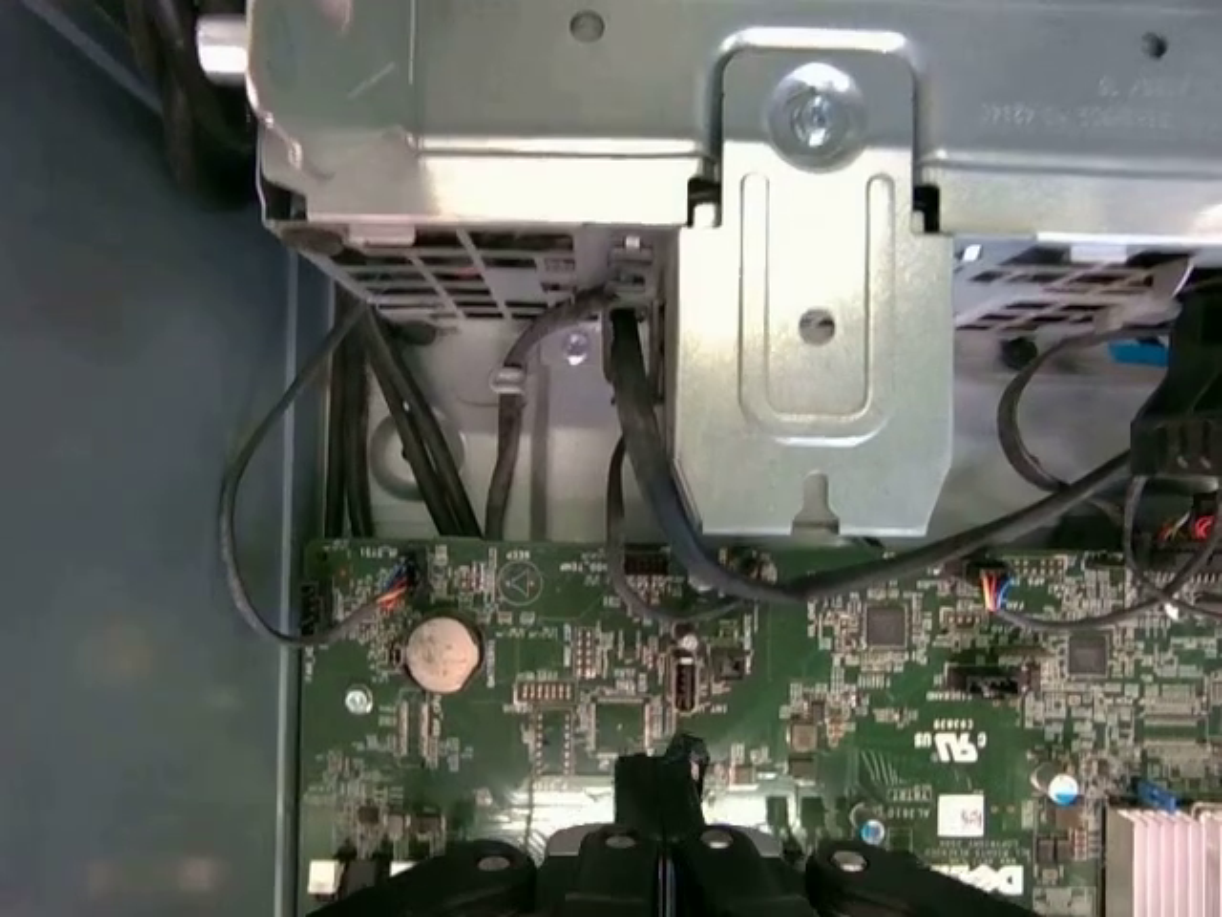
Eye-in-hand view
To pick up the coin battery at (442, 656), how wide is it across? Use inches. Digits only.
0.8
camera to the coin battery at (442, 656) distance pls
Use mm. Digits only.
204
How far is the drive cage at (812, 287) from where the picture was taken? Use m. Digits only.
0.130
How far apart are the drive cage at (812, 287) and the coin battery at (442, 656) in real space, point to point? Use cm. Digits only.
13.6
